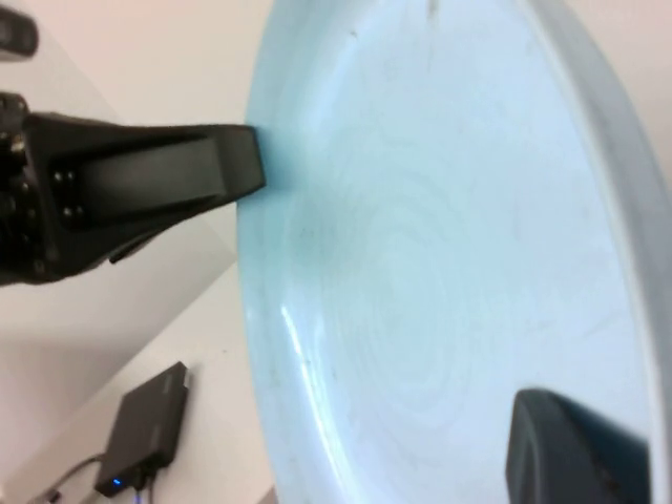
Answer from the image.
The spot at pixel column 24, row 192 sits 187 millimetres from the camera.
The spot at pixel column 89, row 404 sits 1168 millimetres from the camera.
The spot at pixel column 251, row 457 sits 785 millimetres from the camera.
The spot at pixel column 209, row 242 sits 1398 millimetres from the camera.
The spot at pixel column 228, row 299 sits 1163 millimetres from the camera.
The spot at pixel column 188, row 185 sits 201 millimetres from the camera.
